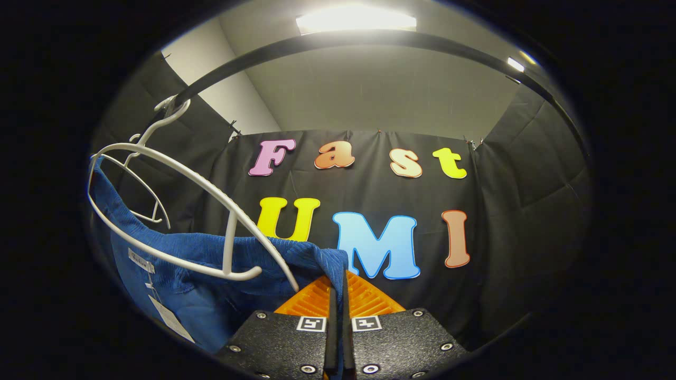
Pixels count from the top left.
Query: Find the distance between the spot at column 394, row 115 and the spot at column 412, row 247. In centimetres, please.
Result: The spot at column 412, row 247 lies at a distance from the spot at column 394, row 115 of about 237.5 cm.
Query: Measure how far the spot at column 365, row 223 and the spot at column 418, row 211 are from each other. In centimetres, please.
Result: The straight-line distance between the spot at column 365, row 223 and the spot at column 418, row 211 is 23.5 cm.
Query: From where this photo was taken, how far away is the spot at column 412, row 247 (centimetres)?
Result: Along the camera's viewing axis, the spot at column 412, row 247 is 58.1 cm out.
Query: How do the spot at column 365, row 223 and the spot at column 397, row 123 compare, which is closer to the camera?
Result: Of the spot at column 365, row 223 and the spot at column 397, row 123, the one in front from the camera's view is the spot at column 365, row 223.
